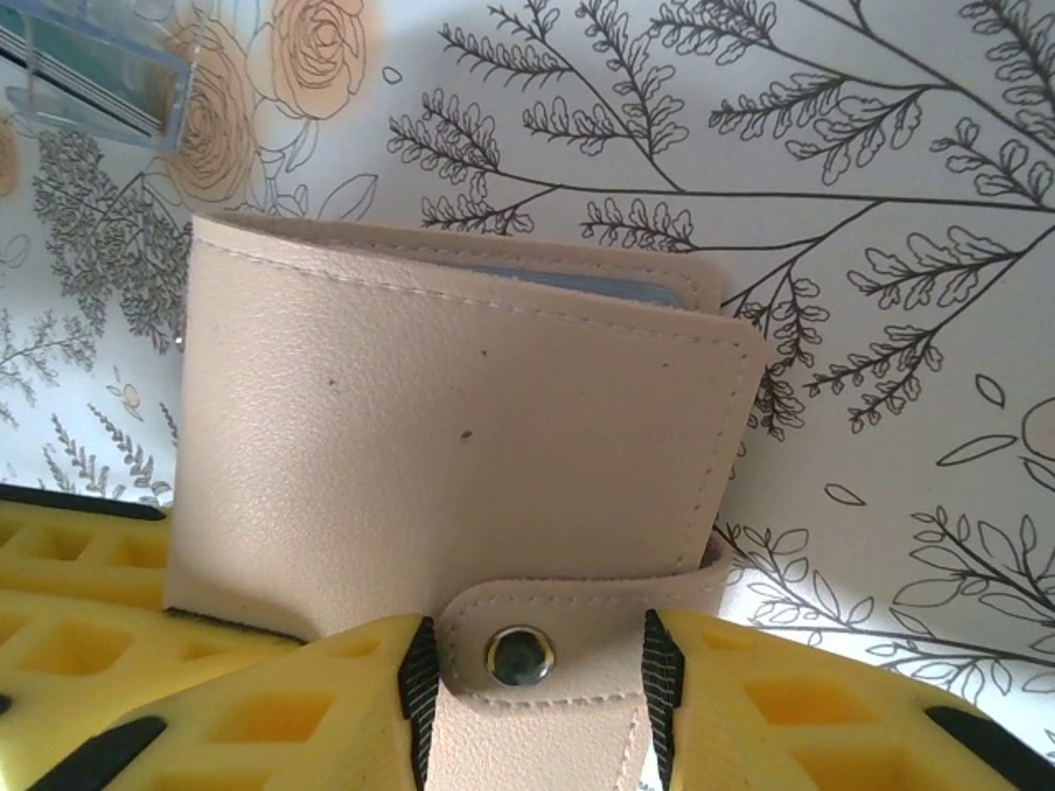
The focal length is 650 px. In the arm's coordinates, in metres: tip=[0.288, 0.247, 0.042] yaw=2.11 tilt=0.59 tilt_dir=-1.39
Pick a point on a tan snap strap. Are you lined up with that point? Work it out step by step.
Tan snap strap: at (597, 645)
Going straight down, the gripper lands at: (540, 640)
Gap right in the picture ≈ 0.007 m
Gap up in the picture ≈ -0.001 m
Picture right, in the arm's axes = (cos(yaw), sin(yaw)) = (cos(2.11), sin(2.11)) = (-0.513, 0.858)
Picture up, in the arm's axes = (-sin(yaw), cos(yaw)) = (-0.858, -0.513)
Move = gap right * picture right + gap up * picture up = 0.007 * (-0.513, 0.858) + (-0.001) * (-0.858, -0.513) = (-0.003, 0.007) m
Goal = tip + move = (0.288, 0.247) + (-0.003, 0.007) = (0.285, 0.254) m
Distance to move = sqrt((-0.003)^2 + 0.007^2) = 0.008 m
Lined up (within 0.02 m)? 0.008 < 0.02, so yes
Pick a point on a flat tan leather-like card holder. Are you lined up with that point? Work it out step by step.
Flat tan leather-like card holder: at (444, 447)
Going straight down, the gripper lands at: (540, 640)
Gap right in the picture ≈ -0.010 m
Gap up in the picture ≈ 0.029 m
Picture right, in the arm's axes = (cos(yaw), sin(yaw)) = (cos(2.11), sin(2.11)) = (-0.513, 0.858)
Picture up, in the arm's axes = (-sin(yaw), cos(yaw)) = (-0.858, -0.513)
Move = gap right * picture right + gap up * picture up = -0.010 * (-0.513, 0.858) + 0.029 * (-0.858, -0.513) = (-0.020, -0.023) m
Goal = tip + move = (0.288, 0.247) + (-0.020, -0.023) = (0.268, 0.224) m
Distance to move = sqrt((-0.020)^2 + (-0.023)^2) = 0.030 m
Lined up (within 0.02 m)? 0.030 >= 0.02, so no
